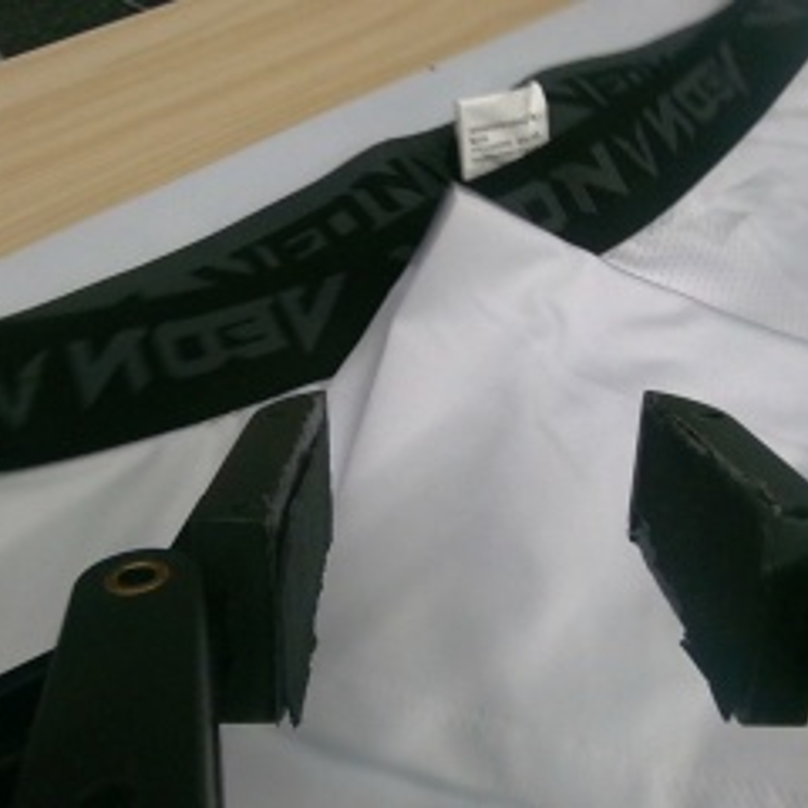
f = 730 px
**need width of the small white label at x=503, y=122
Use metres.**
~0.018 m.

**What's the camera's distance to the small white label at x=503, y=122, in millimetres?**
~208 mm.

